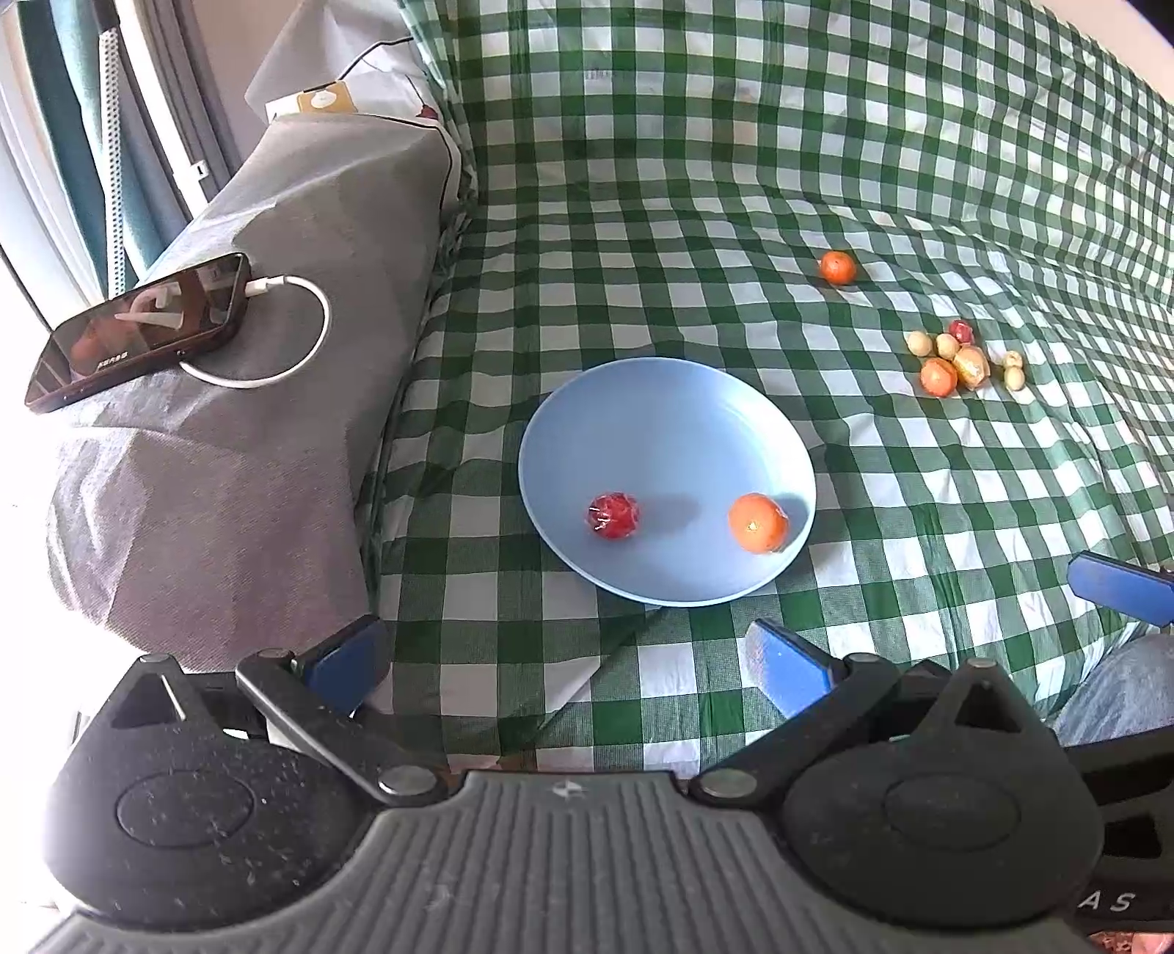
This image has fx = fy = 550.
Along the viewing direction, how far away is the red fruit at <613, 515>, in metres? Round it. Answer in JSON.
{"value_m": 0.32}
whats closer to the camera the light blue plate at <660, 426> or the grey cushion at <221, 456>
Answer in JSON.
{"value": "grey cushion"}
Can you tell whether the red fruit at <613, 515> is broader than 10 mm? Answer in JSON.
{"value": true}
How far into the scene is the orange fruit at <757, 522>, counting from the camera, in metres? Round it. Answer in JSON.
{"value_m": 0.31}
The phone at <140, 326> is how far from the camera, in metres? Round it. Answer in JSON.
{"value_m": 0.22}
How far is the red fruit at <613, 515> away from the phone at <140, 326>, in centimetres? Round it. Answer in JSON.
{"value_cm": 30}
